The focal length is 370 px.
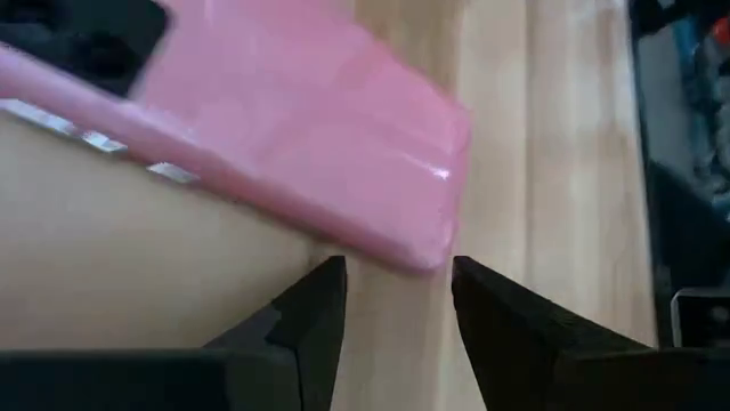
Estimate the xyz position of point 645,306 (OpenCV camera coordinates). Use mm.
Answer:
(185, 65, 244)

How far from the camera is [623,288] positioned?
0.231m

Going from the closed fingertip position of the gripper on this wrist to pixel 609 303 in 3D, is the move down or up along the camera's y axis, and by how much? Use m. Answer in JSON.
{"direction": "down", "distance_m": 0.036}

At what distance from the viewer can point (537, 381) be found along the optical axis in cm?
6.3

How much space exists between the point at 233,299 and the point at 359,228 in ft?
0.130

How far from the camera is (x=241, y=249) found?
10.0 cm

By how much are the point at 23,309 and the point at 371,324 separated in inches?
3.47

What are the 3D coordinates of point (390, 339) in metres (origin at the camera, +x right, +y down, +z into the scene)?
(0.008, 0.044, 0.126)

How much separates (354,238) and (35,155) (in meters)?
0.079

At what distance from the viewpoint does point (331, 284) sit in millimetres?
84

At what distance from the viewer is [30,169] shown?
0.080 metres

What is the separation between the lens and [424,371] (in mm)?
133

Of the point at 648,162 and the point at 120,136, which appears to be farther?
the point at 648,162

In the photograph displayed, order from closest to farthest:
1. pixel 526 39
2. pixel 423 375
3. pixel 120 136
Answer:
1. pixel 120 136
2. pixel 423 375
3. pixel 526 39

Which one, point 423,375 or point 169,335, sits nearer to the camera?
point 169,335

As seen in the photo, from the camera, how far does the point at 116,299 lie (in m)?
0.085

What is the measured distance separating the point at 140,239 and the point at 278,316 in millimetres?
47

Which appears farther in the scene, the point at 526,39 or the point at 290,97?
the point at 526,39

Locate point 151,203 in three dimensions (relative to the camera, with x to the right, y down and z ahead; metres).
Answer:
(-0.055, -0.002, 0.092)

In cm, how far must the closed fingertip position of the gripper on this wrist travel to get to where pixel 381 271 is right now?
1.7

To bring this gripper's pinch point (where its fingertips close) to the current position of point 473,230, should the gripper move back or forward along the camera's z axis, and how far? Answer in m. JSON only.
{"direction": "forward", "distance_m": 0.045}

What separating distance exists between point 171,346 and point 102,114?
56mm

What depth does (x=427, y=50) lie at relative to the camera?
0.523ft

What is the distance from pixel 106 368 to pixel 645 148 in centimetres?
34.8

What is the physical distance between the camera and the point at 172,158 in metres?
0.086

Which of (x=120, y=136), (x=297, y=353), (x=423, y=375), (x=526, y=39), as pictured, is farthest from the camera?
(x=526, y=39)

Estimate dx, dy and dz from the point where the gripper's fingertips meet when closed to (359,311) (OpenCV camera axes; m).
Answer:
(-0.013, 0.014, 0.011)
